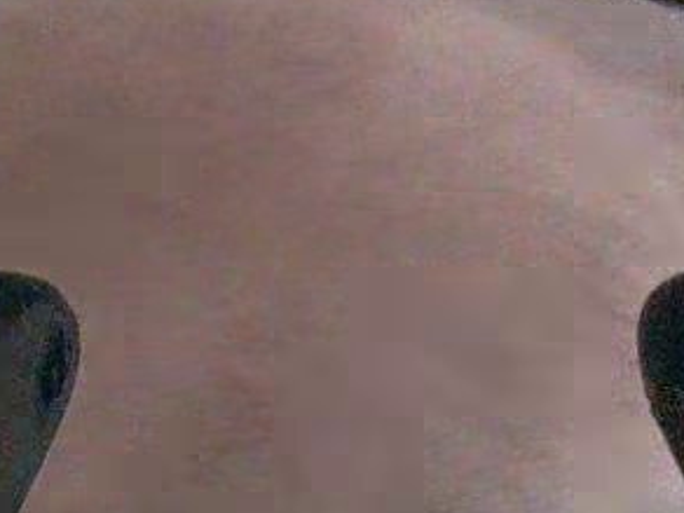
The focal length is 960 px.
In camera coordinates, the sofa seat at (298, 207) has a depth of 433 mm.
In camera coordinates, the spot at pixel (469, 340) has a depth of 400 mm.
In camera coordinates, the spot at pixel (661, 371) has a depth of 103 mm.
